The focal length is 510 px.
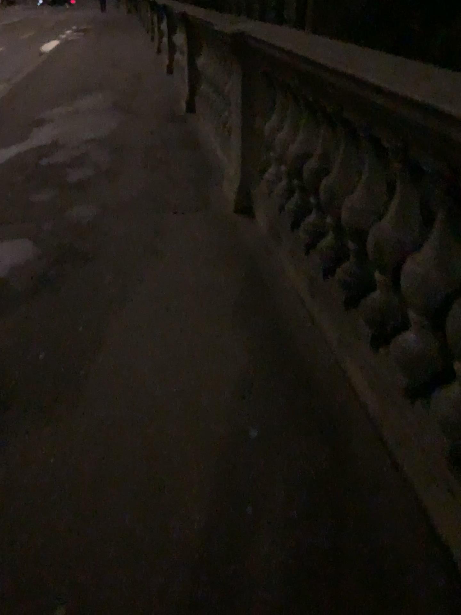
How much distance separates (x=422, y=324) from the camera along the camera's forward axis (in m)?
1.53

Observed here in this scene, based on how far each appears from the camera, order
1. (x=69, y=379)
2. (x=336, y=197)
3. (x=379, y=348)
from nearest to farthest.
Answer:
(x=379, y=348) → (x=69, y=379) → (x=336, y=197)

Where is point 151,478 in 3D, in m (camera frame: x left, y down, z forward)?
(0.24, 0.55, 1.58)

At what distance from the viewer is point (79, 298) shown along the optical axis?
253cm

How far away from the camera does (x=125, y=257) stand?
2906mm

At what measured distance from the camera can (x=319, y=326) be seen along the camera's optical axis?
2.23m

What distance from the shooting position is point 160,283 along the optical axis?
8.63ft

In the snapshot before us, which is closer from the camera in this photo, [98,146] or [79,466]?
[79,466]

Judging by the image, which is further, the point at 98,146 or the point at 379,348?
the point at 98,146

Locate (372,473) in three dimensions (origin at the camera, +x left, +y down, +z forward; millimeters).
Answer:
(-440, 531, 1585)

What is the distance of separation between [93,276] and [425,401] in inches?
72.5

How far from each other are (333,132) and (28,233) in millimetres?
2035

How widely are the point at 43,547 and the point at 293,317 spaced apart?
1379 millimetres

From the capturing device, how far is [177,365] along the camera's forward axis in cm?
206

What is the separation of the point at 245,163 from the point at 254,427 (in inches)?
80.7

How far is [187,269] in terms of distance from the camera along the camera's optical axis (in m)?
2.77

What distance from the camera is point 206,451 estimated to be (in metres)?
1.67

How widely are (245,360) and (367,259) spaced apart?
62 cm

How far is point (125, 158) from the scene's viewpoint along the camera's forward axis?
459 centimetres

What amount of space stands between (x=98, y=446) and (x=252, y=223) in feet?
6.44

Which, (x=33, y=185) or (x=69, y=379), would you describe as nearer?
(x=69, y=379)

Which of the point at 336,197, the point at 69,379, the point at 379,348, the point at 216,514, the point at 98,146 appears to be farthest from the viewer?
the point at 98,146

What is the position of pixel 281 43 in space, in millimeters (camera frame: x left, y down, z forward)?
(-230, -1150, 2297)
